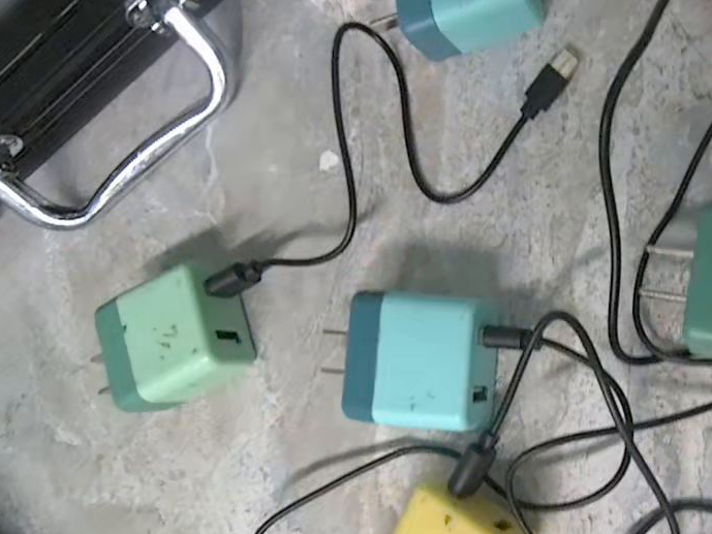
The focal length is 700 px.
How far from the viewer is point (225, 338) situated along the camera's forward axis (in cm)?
29.3

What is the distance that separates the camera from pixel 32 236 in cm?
37.6

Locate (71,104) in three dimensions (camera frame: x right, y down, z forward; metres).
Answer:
(-0.110, -0.062, 0.344)

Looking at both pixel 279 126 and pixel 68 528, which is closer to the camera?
pixel 279 126

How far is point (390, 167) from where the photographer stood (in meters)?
0.277

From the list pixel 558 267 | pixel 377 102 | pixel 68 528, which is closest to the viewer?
pixel 558 267

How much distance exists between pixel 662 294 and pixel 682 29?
8.9 centimetres

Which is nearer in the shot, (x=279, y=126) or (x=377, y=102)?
(x=377, y=102)

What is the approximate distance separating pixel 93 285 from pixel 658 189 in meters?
0.248

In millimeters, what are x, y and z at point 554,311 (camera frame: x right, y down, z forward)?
(63, 13, 213)

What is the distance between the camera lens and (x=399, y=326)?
235 millimetres

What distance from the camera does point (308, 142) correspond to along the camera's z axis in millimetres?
300

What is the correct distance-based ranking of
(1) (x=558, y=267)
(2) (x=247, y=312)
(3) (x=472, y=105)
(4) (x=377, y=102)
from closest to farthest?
(1) (x=558, y=267) < (3) (x=472, y=105) < (4) (x=377, y=102) < (2) (x=247, y=312)

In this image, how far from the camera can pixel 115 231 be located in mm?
349

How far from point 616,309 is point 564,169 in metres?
0.051

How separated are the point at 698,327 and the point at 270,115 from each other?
197mm

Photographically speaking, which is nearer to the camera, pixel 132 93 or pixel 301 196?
pixel 301 196

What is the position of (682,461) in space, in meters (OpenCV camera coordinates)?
(0.104, 0.059, 0.204)

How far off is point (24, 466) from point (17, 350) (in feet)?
0.157

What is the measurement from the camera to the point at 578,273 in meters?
0.231

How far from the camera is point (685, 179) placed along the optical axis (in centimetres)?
21.2

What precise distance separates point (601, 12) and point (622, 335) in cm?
10.8

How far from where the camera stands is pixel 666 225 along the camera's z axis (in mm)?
216
